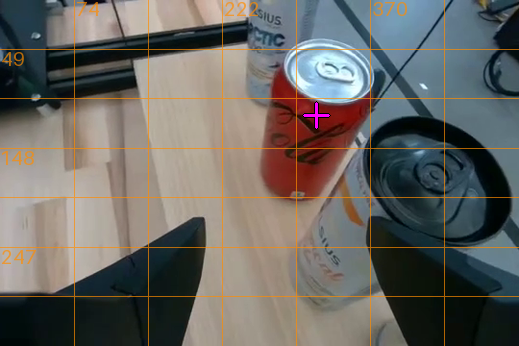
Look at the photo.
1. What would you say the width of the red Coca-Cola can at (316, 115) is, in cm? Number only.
6.0
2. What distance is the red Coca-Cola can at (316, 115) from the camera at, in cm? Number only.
17.8
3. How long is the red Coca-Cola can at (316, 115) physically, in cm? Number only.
12.8
